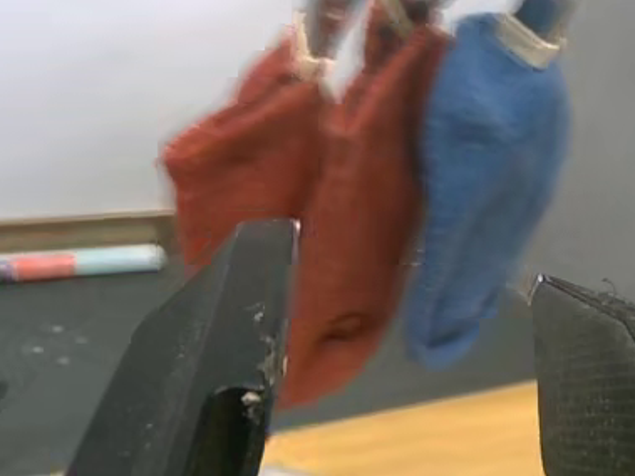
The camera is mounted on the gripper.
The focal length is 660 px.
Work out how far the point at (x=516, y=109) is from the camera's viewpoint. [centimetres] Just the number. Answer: 21.3
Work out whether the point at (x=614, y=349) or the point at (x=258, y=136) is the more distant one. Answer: point at (x=258, y=136)
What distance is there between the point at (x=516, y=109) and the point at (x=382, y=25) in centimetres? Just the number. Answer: 5.1
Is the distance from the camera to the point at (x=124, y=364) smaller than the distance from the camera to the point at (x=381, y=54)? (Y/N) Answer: Y
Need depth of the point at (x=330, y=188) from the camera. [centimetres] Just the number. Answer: 20.9
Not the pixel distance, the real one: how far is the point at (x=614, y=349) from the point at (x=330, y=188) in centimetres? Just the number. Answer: 14.1
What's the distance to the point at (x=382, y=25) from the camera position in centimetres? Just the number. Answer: 20.8
